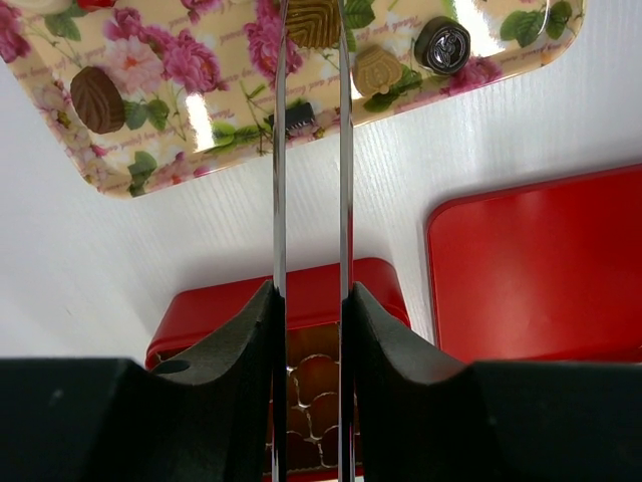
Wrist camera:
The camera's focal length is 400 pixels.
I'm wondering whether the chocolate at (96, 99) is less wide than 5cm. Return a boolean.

true

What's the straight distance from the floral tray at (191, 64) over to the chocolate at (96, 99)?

5.6cm

